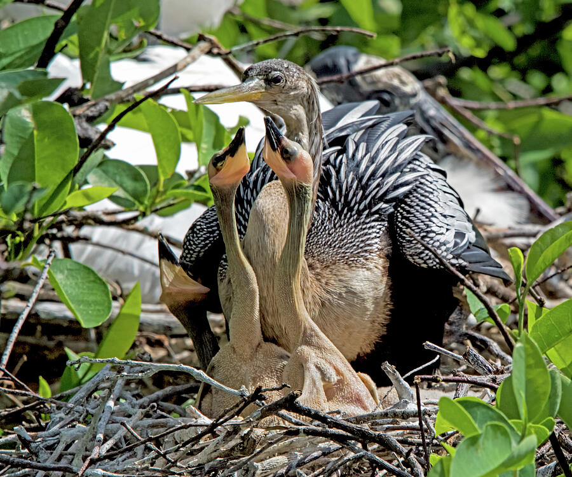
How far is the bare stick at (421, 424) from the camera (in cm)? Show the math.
Edge pixels: (416, 379), (427, 471)
True size ≈ 9.4 cm
Size in pixels = √((427 − 416)² + (471 − 379)²) = 93 px
Focal length ≈ 10490 px
Depth = focal length × true size / size in pixels = 10490 × 9.4 / 93 = 1060.3 cm
